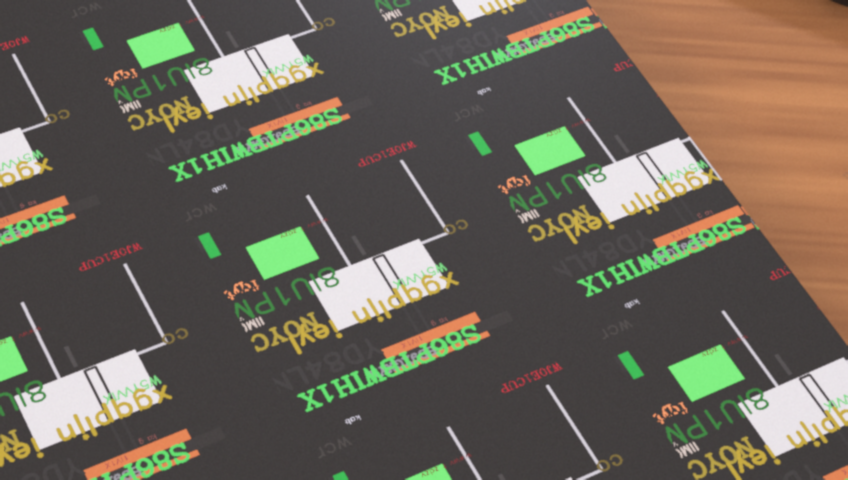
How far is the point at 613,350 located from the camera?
0.412 m

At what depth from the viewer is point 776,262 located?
0.426m

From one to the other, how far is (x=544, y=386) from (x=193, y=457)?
0.069 metres

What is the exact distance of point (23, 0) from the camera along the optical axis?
0.461 metres

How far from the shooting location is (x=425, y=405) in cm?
40.2

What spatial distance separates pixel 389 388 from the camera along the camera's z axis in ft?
1.325

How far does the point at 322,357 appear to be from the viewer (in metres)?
0.408

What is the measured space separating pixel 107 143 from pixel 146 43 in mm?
29

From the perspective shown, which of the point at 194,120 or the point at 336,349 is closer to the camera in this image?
the point at 336,349

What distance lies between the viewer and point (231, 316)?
41.2cm

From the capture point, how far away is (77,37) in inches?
17.92

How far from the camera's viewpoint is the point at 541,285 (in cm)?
42.0

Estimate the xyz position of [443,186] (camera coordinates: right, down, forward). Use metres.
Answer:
(0.004, -0.011, 0.435)

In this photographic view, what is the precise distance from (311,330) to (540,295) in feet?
0.153

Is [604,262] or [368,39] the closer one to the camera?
[604,262]

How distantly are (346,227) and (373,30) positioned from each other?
5.5 cm

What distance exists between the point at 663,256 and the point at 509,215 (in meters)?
0.033

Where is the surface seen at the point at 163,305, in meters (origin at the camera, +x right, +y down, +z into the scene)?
(-0.052, 0.013, 0.413)

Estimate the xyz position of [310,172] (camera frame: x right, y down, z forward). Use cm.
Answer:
(-2.4, -1.4, 43.5)

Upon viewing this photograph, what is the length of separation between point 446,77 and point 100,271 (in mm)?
88
